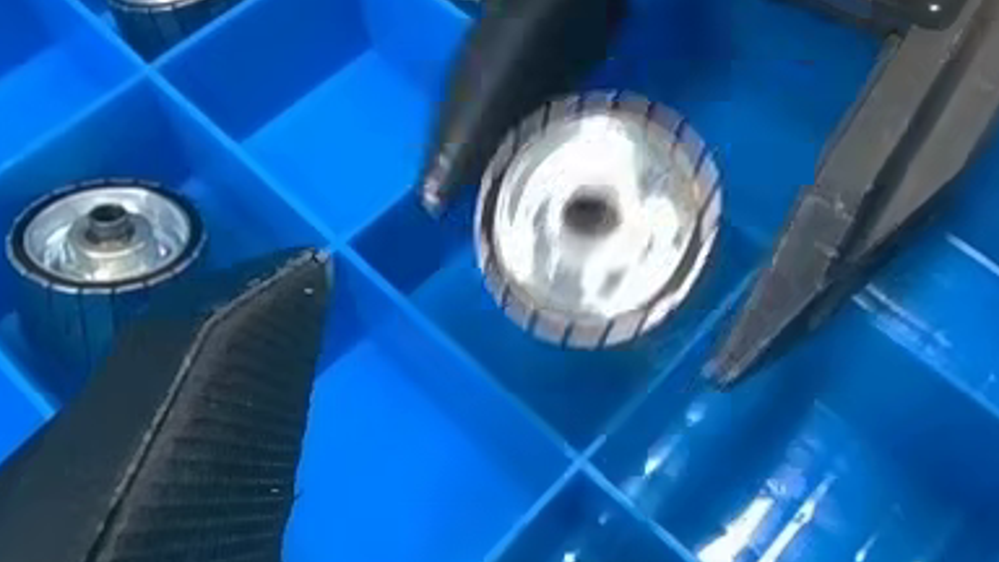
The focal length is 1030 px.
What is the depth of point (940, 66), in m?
0.147
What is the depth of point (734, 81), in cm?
22.7
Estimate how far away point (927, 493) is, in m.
0.184
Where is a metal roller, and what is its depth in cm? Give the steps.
Pixel: (100, 248)
Edges: (22, 324), (161, 188)
Size in pixels = sqrt((161 - 22)^2 + (324 - 188)^2) = 194 px
Real size ≈ 3.4 cm
Depth = focal length * real size / size in pixels = 1030 * 3.4 / 194 = 18.1 cm
